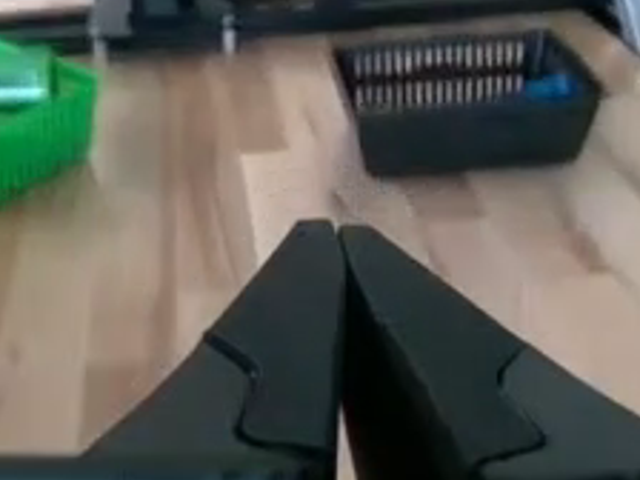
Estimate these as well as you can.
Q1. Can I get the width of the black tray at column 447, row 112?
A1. Roughly 14.6cm.

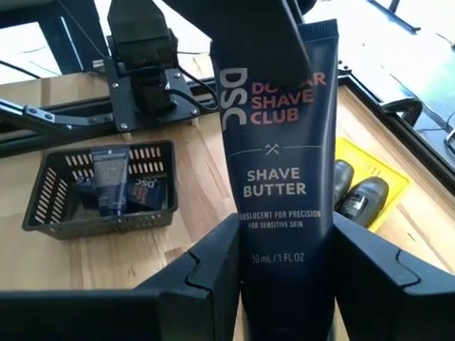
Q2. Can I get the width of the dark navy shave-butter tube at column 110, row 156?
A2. Roughly 3.6cm.

